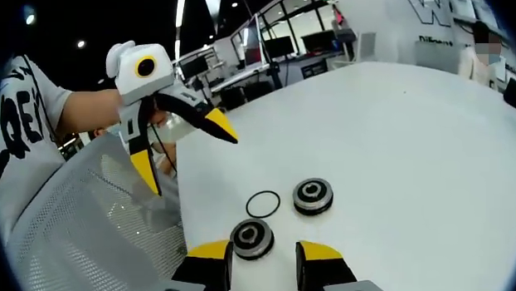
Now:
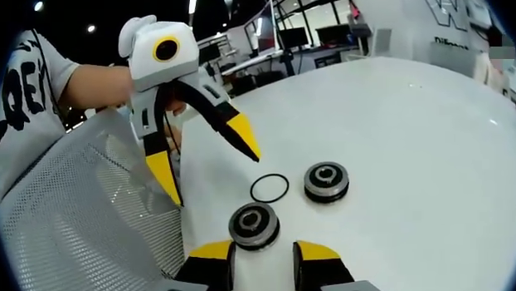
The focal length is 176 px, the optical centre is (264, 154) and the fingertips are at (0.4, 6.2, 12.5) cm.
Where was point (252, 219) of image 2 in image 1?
[250, 234]
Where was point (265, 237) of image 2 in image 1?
[262, 248]
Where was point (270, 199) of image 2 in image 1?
[264, 215]
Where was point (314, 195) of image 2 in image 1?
[303, 209]
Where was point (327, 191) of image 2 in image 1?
[314, 205]
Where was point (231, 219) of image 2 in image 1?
[231, 233]
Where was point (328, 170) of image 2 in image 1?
[314, 186]
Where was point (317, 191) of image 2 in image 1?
[305, 206]
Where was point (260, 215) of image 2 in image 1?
[257, 230]
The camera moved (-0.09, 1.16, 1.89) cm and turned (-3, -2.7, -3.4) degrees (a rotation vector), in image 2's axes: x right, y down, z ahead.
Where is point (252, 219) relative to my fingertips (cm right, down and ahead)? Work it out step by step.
Same point in image 1: (250, 234)
Lens distortion: small
Corrected for the turn = (250, 234) rotated by (3, 2.7, 3.4) degrees = (254, 222)
Disparity in y = 222 - 219 = 3 px, too small to triangulate
Depth by eye: about 13.5 cm
Right of the camera: about -1.0 cm
Down from the camera: about 5.2 cm
Offset = (right, down, depth) - fingertips = (-1.0, 5.2, 13.5) - (0.4, 6.2, 12.5) = (-1.4, -1.0, 1.0) cm
Would closing now pinch that exact spot? maybe
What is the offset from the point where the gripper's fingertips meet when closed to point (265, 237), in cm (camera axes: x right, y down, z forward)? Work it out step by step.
Same point in image 1: (262, 248)
Lens distortion: small
Corrected for the turn = (262, 248) rotated by (3, 2.7, 3.4) degrees = (265, 236)
Disparity in y = 236 - 237 = -1 px, too small to triangulate
Depth by eye: about 12.2 cm
Right of the camera: about 0.1 cm
Down from the camera: about 6.2 cm
Offset = (right, down, depth) - fingertips = (0.1, 6.2, 12.2) - (0.4, 6.2, 12.5) = (-0.3, 0.0, -0.3) cm
Would closing now pinch that exact spot? yes
